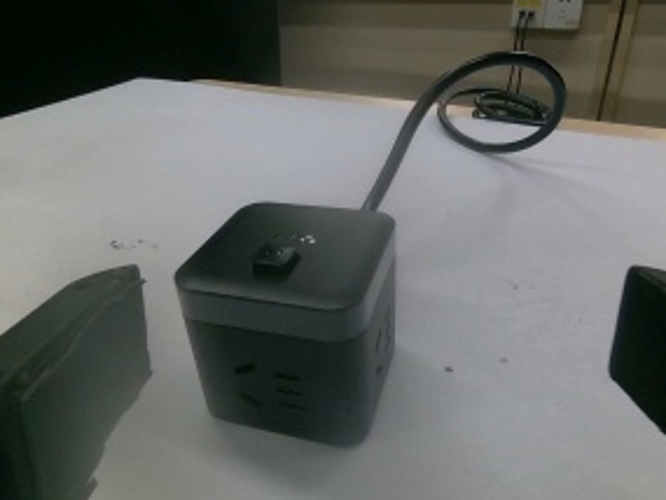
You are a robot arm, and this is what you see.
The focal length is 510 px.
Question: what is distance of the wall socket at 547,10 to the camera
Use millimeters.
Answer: 1359

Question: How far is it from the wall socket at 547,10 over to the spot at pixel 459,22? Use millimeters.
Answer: 241

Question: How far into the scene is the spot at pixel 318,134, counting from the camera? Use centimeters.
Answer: 43.4

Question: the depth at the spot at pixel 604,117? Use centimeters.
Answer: 140.9

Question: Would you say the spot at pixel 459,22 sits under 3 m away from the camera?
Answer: Yes.

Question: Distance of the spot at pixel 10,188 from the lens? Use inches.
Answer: 14.5

